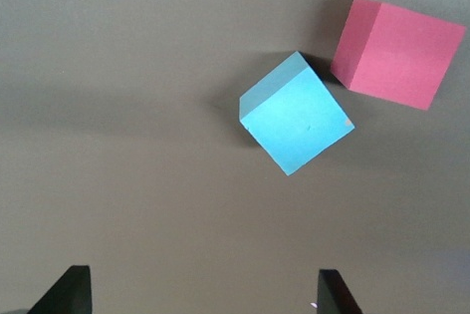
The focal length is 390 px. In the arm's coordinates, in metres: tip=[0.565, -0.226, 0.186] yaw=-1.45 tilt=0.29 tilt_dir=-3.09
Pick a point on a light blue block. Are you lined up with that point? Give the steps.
Light blue block: at (295, 113)
Where the gripper would land: (221, 131)
Error right in the picture ≈ 0.056 m
Error up in the picture ≈ 0.036 m
Picture right, in the arm's axes = (cos(yaw), sin(yaw)) = (cos(-1.45), sin(-1.45)) = (0.121, -0.993)
Picture up, in the arm's axes = (-sin(yaw), cos(yaw)) = (0.993, 0.121)
Move = error right * picture right + error up * picture up = 0.056 * (0.121, -0.993) + 0.036 * (0.993, 0.121) = (0.043, -0.051) m
Target = tip + move = (0.565, -0.226) + (0.043, -0.051) = (0.608, -0.277) m
Distance to move = sqrt(0.043^2 + (-0.051)^2) = 0.067 m
Lined up (within 0.02 m)? 0.067 >= 0.02, so no
